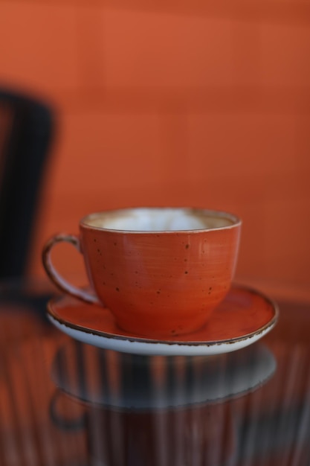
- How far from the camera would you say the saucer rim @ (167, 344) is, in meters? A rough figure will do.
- around 0.52 meters
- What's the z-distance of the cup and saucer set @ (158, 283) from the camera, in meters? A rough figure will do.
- around 0.55 meters
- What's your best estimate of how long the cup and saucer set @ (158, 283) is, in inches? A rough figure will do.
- around 6 inches
